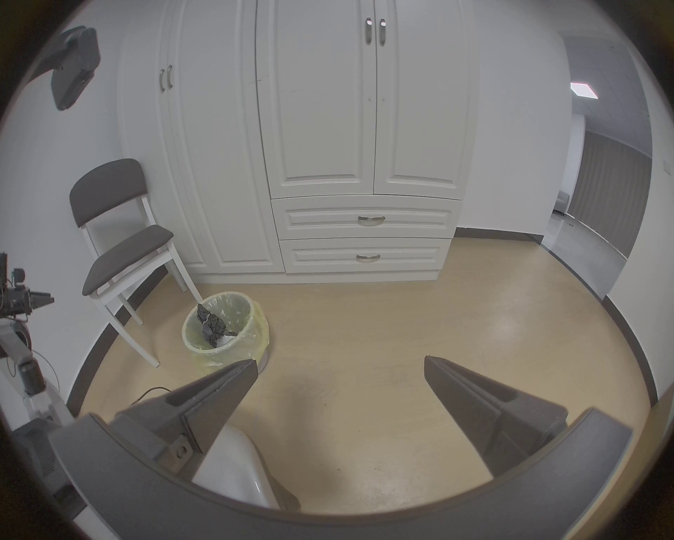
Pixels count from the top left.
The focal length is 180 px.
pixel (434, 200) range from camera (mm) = 656
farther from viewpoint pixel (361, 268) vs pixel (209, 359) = pixel (361, 268)
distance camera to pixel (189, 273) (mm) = 887
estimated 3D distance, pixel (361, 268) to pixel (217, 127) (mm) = 846
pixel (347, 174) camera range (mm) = 613
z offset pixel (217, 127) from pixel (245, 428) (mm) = 82
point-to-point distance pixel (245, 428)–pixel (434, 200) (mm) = 1031
